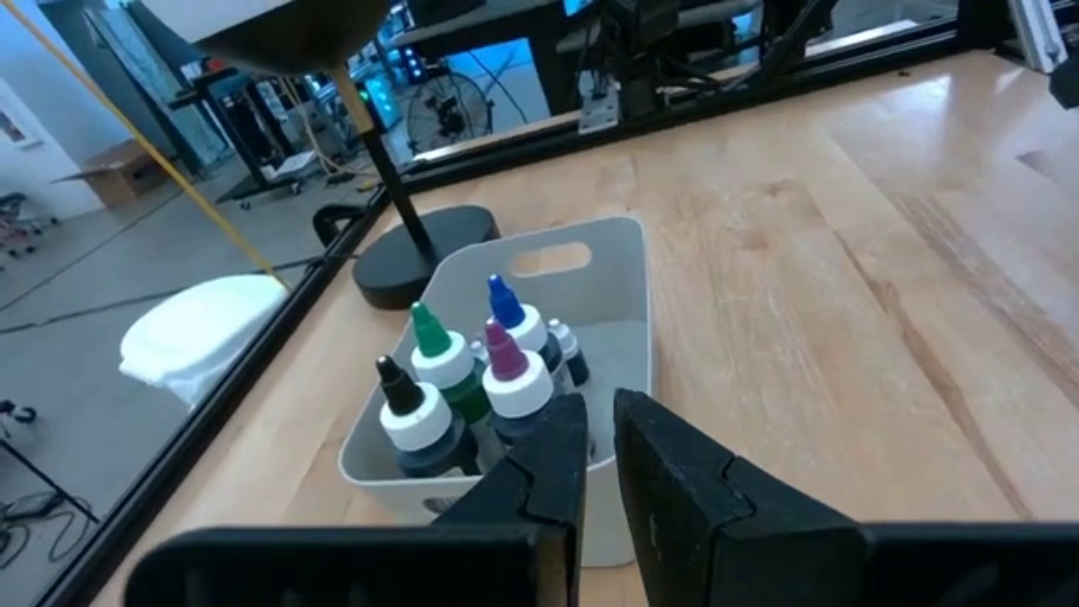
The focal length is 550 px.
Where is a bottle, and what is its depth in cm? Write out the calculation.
Position in the image: (425, 427)
Edges: (388, 433), (449, 407)
Size in the image = sqrt((449 - 388)**2 + (433 - 407)**2) = 66 px
True size ~ 2.7 cm
Distance = focal length * true size / size in the image = 550 * 2.7 / 66 = 22.5 cm
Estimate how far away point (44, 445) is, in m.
2.284
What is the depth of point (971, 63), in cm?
57.3
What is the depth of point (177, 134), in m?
5.042
